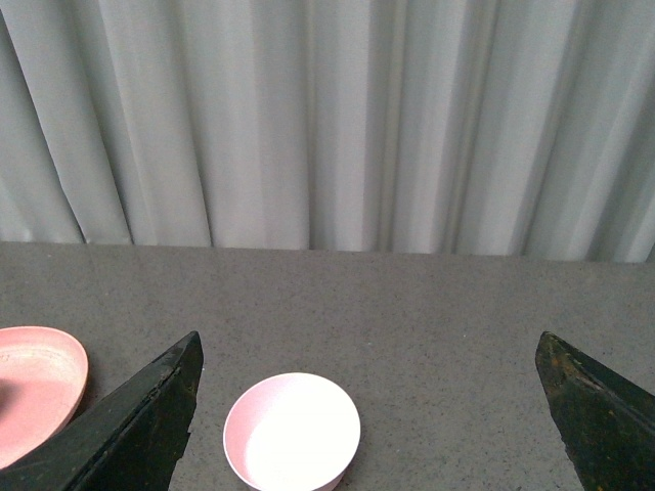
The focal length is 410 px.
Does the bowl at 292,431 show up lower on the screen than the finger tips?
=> Yes.
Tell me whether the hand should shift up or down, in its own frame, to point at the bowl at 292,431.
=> Move the gripper down.
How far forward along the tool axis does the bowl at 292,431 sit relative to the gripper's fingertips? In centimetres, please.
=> Approx. 18.8 centimetres.
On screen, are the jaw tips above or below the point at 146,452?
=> The jaw tips appear above the point at 146,452 in the camera image.
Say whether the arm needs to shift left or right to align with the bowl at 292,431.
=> For the bowl at 292,431, it's left.
